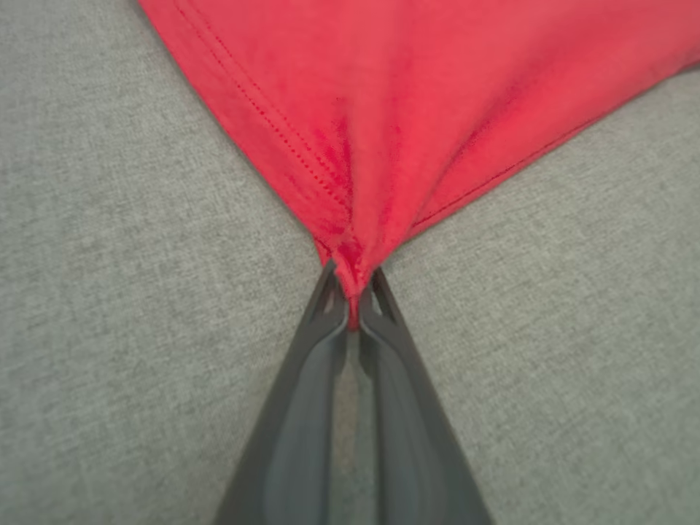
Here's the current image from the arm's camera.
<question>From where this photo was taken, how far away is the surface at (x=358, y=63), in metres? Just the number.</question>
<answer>0.121</answer>
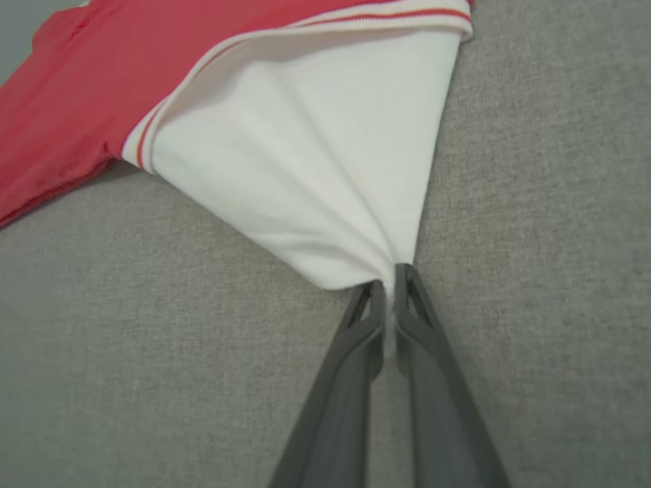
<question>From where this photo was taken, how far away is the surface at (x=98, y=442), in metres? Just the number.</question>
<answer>0.134</answer>
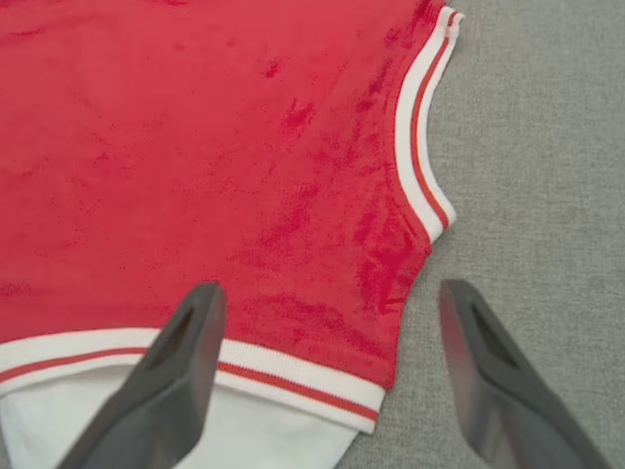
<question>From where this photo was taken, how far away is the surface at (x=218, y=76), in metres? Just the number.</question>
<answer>0.282</answer>
